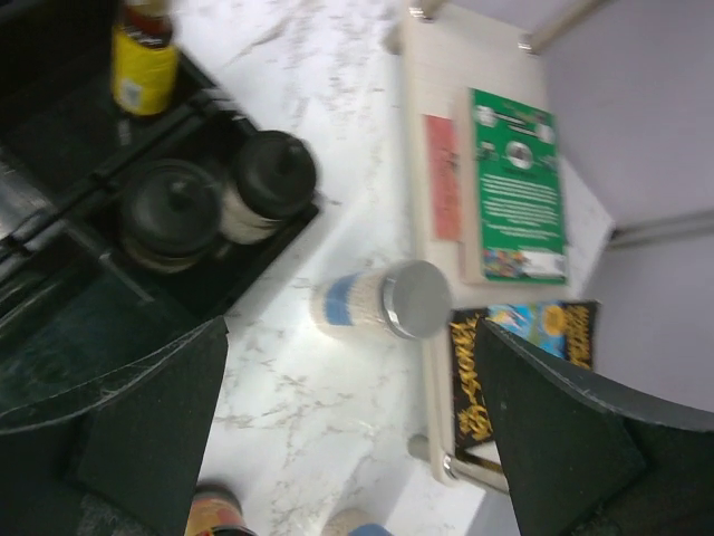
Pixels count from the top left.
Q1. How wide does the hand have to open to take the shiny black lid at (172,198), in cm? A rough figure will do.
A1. My estimate is 6 cm.

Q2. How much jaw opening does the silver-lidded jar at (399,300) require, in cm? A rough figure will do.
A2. Probably around 5 cm.

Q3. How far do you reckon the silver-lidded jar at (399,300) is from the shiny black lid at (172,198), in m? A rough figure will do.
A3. They're about 0.16 m apart.

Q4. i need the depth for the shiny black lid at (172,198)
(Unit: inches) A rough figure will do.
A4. It's about 11 in away.

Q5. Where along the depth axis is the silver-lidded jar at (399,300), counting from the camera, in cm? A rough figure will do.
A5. Looks like 30 cm.

